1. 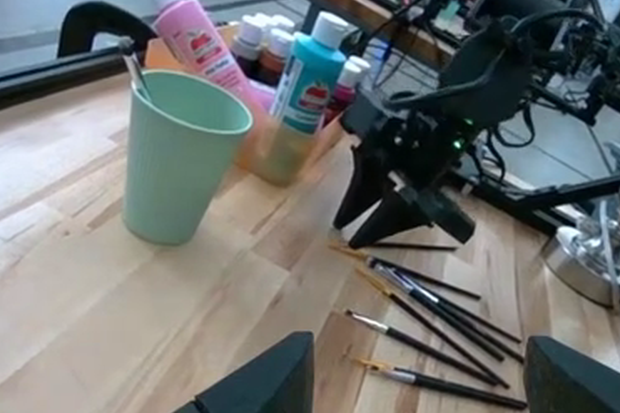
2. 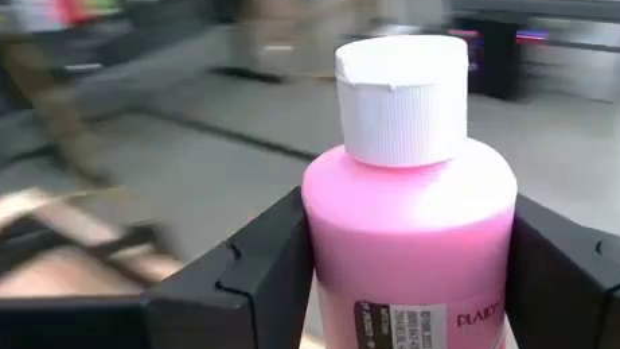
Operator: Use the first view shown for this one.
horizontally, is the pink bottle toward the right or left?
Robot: Left
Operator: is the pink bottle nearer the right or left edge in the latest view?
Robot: Right
